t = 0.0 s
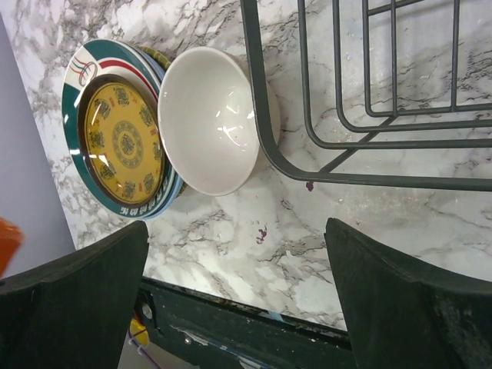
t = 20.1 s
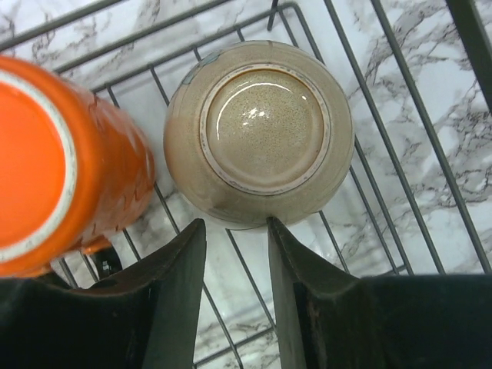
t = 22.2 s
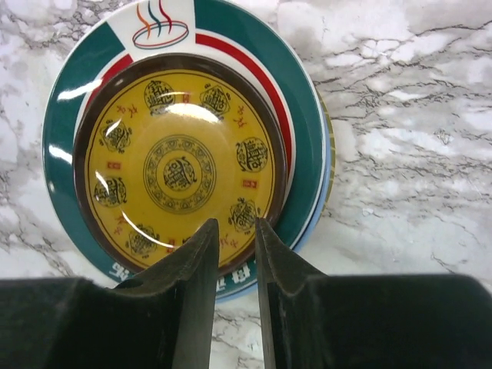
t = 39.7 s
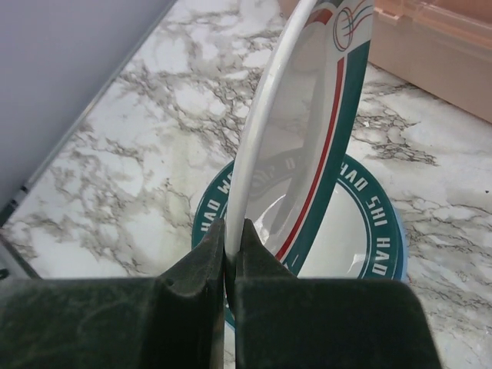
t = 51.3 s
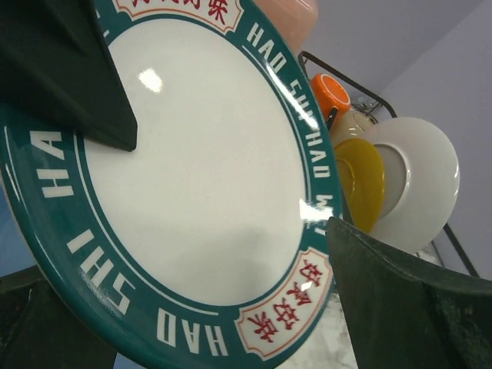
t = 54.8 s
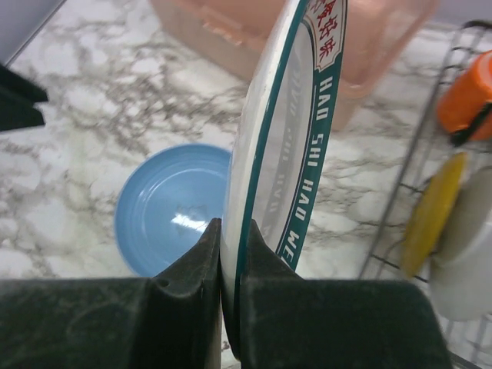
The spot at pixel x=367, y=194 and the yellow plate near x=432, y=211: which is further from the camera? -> the spot at pixel x=367, y=194
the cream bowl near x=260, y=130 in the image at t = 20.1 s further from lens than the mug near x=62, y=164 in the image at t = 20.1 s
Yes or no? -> yes
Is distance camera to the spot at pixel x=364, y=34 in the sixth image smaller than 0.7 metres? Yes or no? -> yes
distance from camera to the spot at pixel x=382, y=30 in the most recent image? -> roughly 0.301 metres
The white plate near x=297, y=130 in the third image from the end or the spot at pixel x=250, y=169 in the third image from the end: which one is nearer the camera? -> the spot at pixel x=250, y=169 in the third image from the end
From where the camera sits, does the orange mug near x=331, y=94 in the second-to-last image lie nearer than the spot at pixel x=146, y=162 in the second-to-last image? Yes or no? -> no
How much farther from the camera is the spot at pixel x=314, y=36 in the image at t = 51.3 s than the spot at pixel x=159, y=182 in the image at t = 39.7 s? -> 0.215 metres
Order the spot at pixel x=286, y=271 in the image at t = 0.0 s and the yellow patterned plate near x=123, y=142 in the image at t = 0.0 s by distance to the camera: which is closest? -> the spot at pixel x=286, y=271 in the image at t = 0.0 s
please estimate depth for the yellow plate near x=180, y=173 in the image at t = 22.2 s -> roughly 0.209 metres
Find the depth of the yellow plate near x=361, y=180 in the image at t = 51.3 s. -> roughly 0.365 metres
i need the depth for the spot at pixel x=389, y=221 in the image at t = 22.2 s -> roughly 0.207 metres
